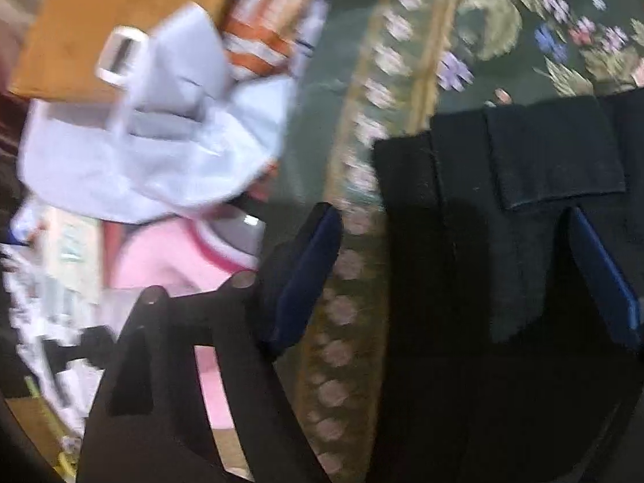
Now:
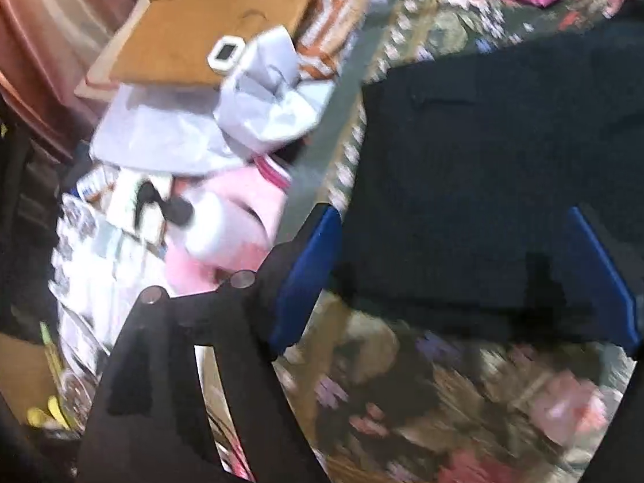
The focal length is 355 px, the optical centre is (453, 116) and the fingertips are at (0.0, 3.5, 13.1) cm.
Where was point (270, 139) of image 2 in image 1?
[195, 202]
